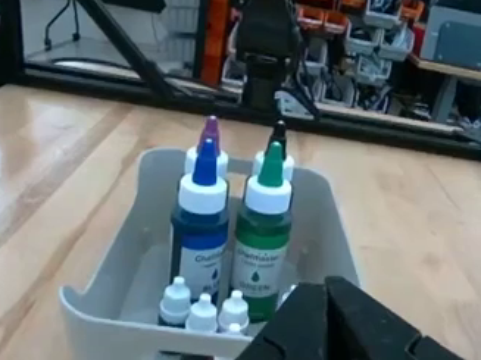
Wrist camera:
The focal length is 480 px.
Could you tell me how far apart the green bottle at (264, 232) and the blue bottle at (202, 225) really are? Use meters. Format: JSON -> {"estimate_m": 0.037}
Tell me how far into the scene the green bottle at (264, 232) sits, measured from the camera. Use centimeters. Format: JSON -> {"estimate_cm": 28.9}
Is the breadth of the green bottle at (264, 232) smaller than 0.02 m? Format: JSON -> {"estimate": false}
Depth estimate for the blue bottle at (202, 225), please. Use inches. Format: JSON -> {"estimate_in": 10.9}
